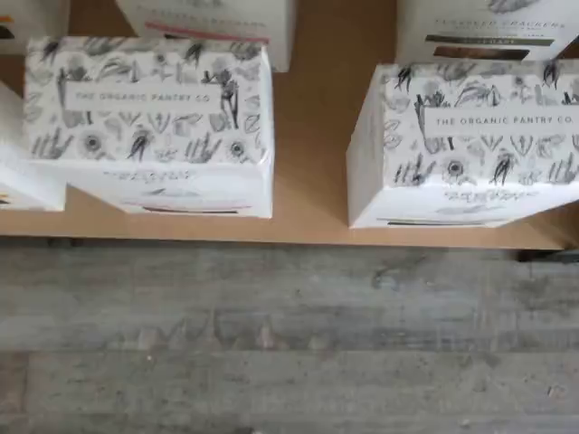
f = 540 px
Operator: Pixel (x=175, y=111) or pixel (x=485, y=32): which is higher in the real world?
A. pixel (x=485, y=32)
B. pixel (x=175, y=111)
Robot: B
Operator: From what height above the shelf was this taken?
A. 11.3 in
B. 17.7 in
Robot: B
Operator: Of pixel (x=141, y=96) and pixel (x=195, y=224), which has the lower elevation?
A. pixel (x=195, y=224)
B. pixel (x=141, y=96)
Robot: A
